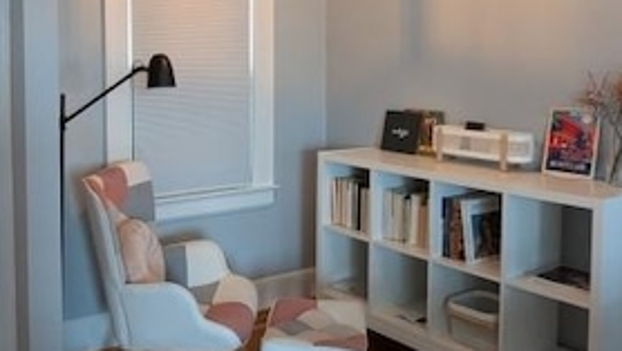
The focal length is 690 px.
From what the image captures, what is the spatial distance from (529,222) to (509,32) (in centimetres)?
83

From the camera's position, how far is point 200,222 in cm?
353

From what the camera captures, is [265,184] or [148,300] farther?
[265,184]

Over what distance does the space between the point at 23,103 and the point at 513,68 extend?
201 cm

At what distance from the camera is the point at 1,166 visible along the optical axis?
2290 millimetres

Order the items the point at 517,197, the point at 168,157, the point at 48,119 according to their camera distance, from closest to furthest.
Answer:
the point at 48,119 → the point at 517,197 → the point at 168,157

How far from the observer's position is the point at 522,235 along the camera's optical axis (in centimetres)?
278

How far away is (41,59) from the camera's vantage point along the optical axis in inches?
85.6

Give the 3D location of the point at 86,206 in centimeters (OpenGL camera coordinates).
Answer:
(-99, -13, -298)

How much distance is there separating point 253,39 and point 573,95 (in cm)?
155

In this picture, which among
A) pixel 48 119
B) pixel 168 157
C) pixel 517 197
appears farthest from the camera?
pixel 168 157

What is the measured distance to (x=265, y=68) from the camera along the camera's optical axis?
11.9 ft

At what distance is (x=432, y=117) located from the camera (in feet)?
11.0

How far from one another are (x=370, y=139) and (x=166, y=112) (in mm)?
1088

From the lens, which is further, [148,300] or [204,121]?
[204,121]

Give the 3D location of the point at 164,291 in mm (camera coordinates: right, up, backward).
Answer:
(-543, -420, -2564)

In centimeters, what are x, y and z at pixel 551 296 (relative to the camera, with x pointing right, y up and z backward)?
(84, -42, -265)

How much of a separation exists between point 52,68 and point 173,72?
103cm

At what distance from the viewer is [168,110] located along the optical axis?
3.31 m

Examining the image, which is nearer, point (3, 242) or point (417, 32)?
point (3, 242)

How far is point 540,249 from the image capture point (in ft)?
9.42

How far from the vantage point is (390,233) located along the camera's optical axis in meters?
3.22

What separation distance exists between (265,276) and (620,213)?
1.91 meters
